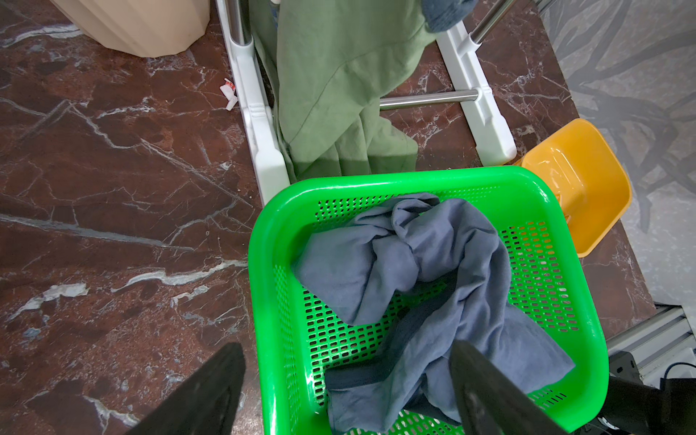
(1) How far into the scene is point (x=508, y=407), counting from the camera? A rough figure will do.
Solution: 6 cm
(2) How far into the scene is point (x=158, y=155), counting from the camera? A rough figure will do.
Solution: 28 cm
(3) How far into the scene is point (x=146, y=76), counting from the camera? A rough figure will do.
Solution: 30 cm
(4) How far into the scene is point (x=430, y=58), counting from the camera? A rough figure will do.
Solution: 45 cm
